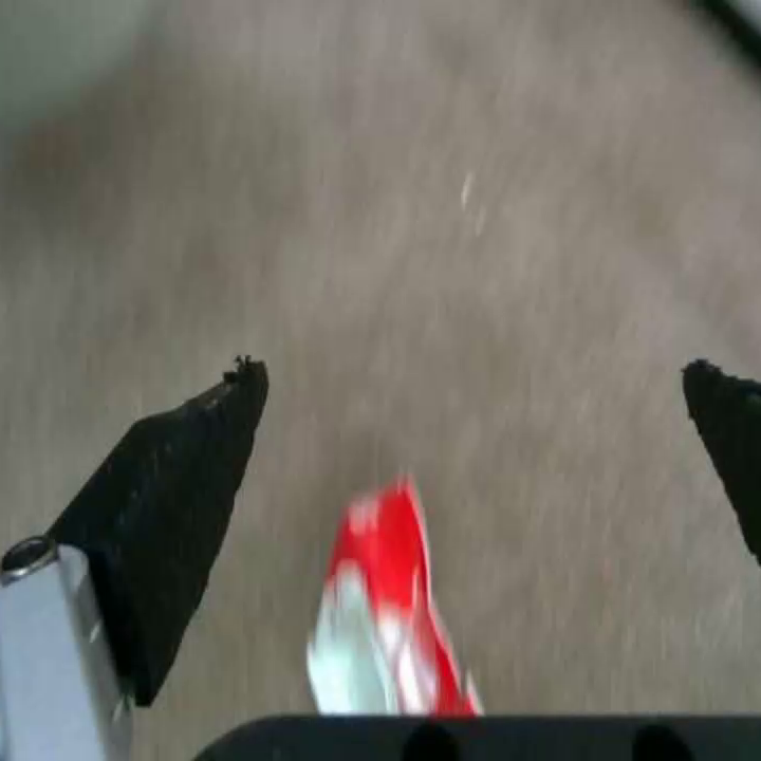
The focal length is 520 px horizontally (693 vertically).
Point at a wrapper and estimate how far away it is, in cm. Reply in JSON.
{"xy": [383, 625], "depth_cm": 25.7}
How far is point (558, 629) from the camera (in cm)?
34.0
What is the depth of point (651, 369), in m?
0.42
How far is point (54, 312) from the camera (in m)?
0.33
